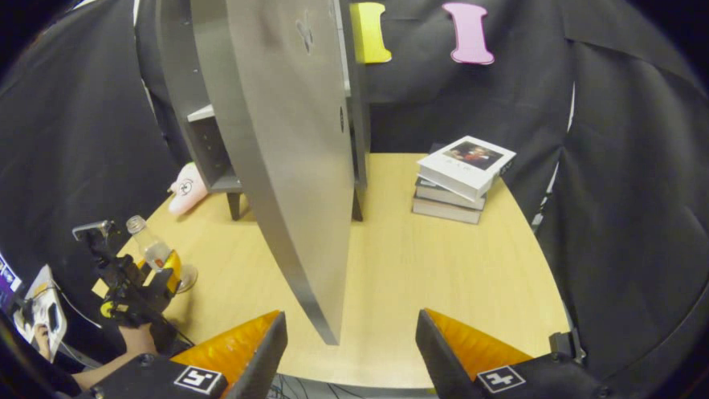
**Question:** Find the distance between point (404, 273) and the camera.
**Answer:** 0.427 meters

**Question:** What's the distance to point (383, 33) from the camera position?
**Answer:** 0.647 meters

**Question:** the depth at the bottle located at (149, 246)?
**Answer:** 0.303 meters

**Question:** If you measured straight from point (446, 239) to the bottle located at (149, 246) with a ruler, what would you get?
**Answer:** 0.535 meters

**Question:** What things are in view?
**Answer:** Grey cabinet, stacked books, clear bottle, table, black curtains

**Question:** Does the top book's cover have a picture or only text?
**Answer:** Picture

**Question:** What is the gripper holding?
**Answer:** Nothing, its jaws are open

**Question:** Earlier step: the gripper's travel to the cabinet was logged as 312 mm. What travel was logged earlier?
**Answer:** The logged travel was 312 mm.

